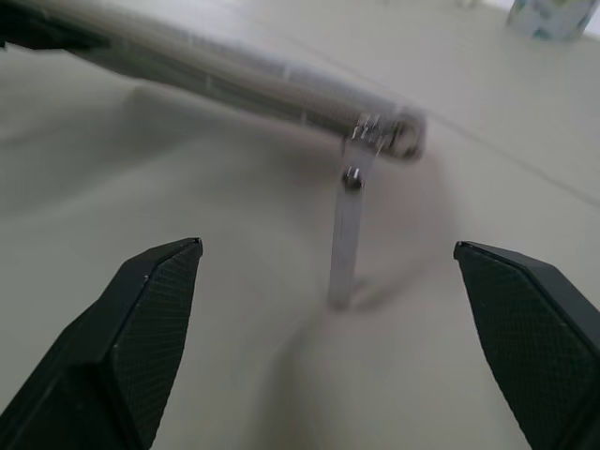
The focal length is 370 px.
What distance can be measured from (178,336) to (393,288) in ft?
0.293

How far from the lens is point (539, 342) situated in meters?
0.066

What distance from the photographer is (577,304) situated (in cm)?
6.3

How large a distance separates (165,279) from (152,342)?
0.013 metres

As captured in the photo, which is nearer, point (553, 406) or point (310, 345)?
point (553, 406)

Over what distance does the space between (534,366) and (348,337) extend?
0.230 ft

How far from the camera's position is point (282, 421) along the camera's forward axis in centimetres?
11.0

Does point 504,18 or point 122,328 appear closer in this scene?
point 122,328

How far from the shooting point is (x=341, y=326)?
0.135 meters

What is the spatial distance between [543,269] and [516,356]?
0.060 feet

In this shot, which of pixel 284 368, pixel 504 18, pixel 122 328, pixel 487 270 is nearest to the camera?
pixel 122 328

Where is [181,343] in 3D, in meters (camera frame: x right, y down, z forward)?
(-0.027, 0.028, 0.087)

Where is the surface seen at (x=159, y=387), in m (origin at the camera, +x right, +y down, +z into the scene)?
(-0.026, 0.032, 0.071)

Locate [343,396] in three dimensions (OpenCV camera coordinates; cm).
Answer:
(1.5, 5.4, 11.6)

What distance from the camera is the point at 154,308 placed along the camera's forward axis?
70mm

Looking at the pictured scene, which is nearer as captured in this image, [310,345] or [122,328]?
[122,328]

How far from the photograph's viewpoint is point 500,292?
79 mm

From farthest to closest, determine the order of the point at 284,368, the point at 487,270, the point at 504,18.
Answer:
the point at 504,18 → the point at 284,368 → the point at 487,270

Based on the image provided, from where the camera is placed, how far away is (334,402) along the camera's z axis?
11.5 centimetres

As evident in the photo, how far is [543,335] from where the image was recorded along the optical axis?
0.215ft

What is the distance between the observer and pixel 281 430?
0.108 m

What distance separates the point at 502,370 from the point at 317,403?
5.8 centimetres

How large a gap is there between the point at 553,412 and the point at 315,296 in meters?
0.088
